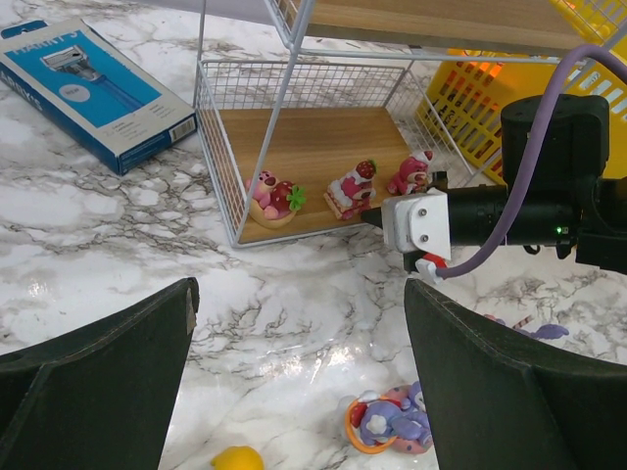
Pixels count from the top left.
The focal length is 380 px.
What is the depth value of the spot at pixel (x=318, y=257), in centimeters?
Roughly 44.2 cm from the viewpoint.

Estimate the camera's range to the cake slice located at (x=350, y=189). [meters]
That's 0.432 m.

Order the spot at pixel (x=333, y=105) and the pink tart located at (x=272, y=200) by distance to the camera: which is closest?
Closer: the pink tart located at (x=272, y=200)

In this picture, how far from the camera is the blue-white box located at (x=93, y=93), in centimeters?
Roughly 41.5 cm.

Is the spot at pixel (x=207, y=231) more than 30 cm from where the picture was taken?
yes

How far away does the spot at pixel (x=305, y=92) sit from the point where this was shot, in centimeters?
Looks like 57.5 cm.

